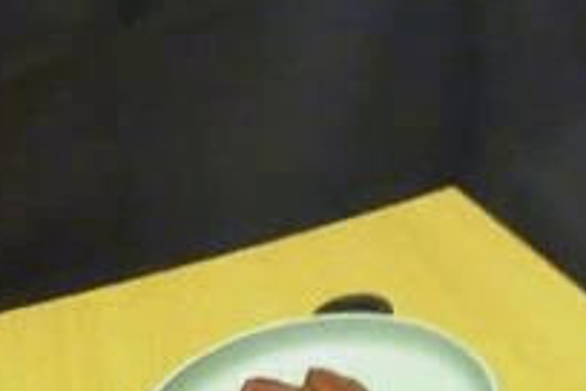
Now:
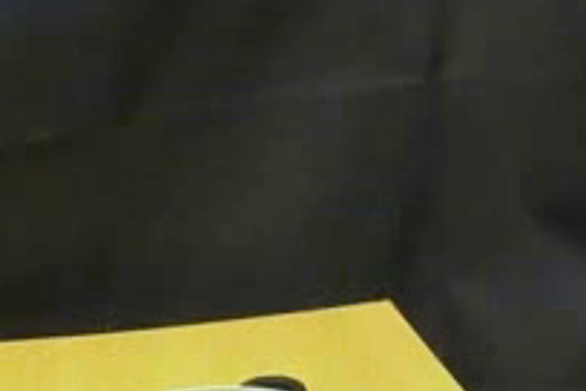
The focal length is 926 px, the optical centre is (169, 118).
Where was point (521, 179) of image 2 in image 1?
[573, 41]
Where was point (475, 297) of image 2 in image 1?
[547, 171]
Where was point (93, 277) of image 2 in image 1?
[125, 217]
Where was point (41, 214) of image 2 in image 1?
[54, 155]
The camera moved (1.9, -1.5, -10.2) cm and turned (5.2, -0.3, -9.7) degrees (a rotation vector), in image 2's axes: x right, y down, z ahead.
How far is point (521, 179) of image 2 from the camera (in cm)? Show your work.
In image 1: (573, 41)
Lens distortion: too large to triangulate
Estimated depth ≈ 87.1 cm
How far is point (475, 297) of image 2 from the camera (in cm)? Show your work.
In image 1: (547, 171)
Lens distortion: too large to triangulate
Estimated depth ≈ 90.8 cm
